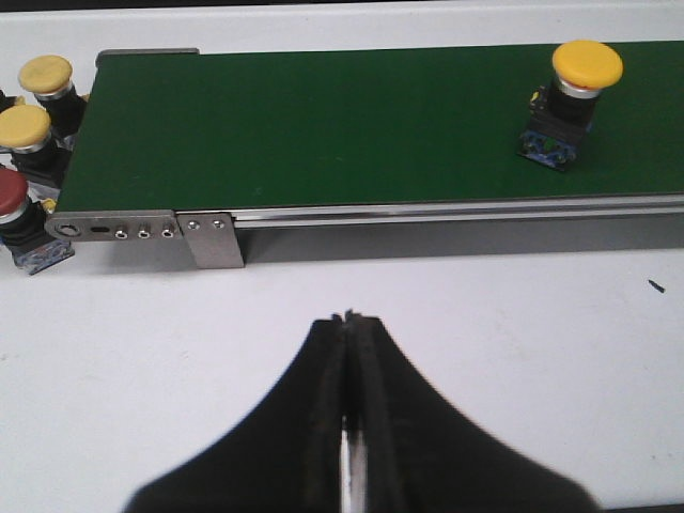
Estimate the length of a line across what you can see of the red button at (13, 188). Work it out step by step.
Real span ≈ 2.7 cm
Opposite edges: (13, 171), (13, 212)
Apparent span = 212 − 171 = 41 px
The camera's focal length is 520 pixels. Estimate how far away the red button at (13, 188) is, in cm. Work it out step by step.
Distance = focal length × real span / apparent span = 520 × 2.7 / 41 = 34.2 cm
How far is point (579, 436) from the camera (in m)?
0.325
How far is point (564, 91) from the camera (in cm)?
31.5
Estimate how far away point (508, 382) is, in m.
0.343
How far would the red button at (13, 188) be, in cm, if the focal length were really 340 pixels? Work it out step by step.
Distance = focal length × real span / apparent span = 340 × 2.7 / 41 = 22.4 cm
